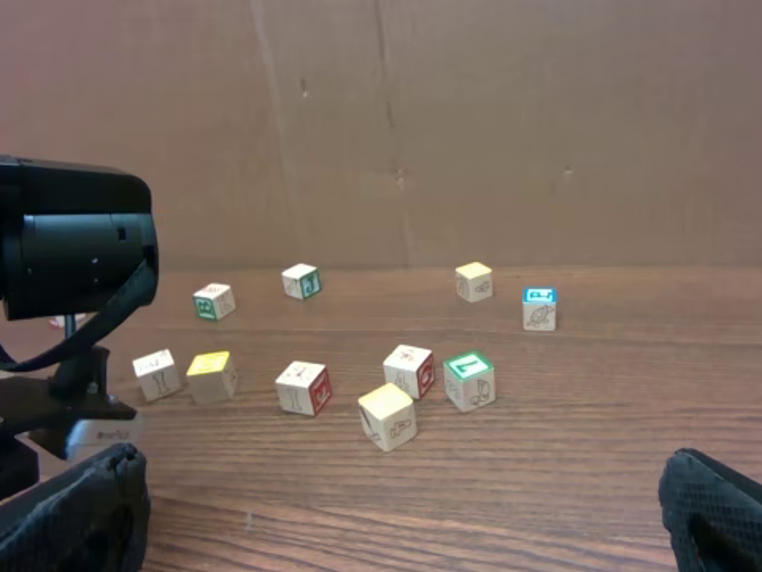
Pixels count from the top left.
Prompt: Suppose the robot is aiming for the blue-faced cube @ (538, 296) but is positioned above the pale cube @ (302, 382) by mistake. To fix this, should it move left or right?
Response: right

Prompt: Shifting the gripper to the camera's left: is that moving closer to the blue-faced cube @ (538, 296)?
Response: no

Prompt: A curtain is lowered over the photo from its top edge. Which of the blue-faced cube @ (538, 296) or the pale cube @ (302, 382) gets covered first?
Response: the blue-faced cube

